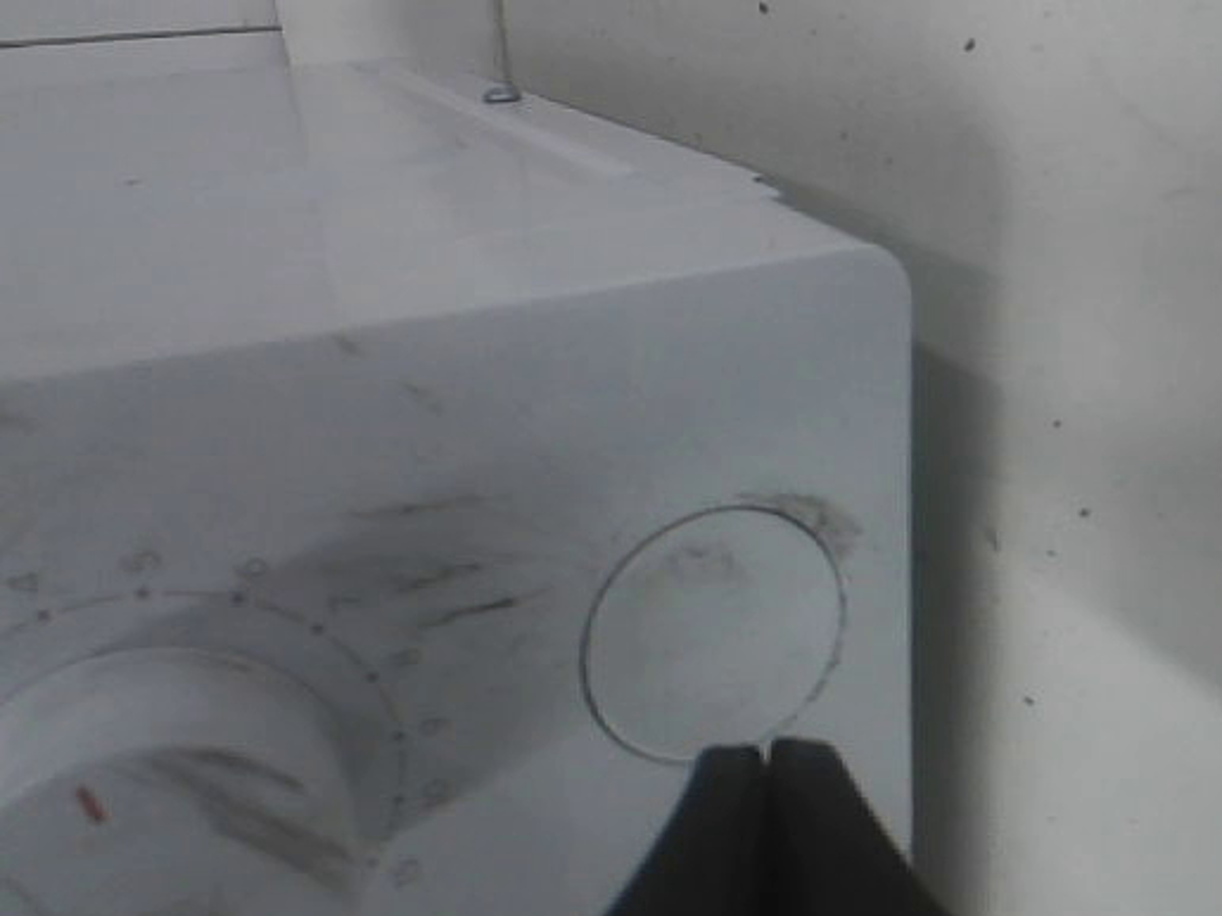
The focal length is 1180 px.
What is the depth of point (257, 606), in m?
0.12
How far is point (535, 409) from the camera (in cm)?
12.7
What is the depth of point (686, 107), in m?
0.24
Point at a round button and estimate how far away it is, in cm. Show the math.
Position in the image: (713, 632)
Edges: (583, 671), (845, 589)
Apparent size = sqrt((845 - 583)^2 + (671 - 589)^2) = 275 px
Real size ≈ 3.6 cm
Depth = focal length * real size / apparent size = 1180 * 3.6 / 275 = 15.4 cm
